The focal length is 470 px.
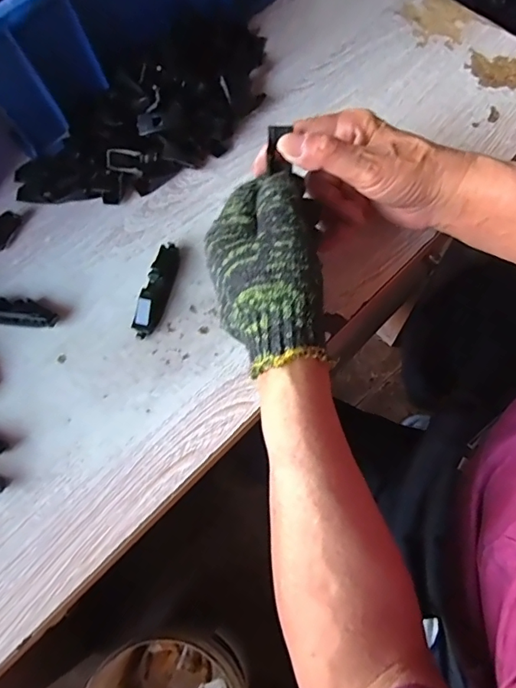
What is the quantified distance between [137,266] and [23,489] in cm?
18.9

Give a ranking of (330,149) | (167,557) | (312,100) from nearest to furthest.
(330,149) → (312,100) → (167,557)

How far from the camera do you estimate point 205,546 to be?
124.6 centimetres

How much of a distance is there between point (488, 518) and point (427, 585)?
0.401 feet

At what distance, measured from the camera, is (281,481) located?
0.979 feet

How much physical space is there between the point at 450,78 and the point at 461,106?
0.112 ft

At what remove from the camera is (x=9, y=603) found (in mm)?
335

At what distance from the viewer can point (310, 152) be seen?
0.988ft

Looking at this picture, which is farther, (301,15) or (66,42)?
(301,15)

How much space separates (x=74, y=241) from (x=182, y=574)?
101.6cm

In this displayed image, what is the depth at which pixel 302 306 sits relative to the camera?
28.2cm

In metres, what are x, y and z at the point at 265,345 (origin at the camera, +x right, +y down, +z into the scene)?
(0.005, 0.001, 0.285)

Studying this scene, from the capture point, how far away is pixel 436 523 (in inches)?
16.02

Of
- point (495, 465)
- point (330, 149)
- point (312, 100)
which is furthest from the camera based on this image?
point (312, 100)

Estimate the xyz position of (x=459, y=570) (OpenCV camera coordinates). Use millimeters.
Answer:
(168, 189, 391)

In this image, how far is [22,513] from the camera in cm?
35.0

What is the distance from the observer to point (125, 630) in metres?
1.070

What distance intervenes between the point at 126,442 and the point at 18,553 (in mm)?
101

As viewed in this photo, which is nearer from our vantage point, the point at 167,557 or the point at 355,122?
the point at 355,122

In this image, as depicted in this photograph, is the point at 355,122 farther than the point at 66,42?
No

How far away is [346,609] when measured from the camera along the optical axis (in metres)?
0.278

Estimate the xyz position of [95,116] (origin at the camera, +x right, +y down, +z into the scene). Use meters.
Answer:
(-0.143, -0.202, 0.419)

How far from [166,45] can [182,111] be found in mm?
56
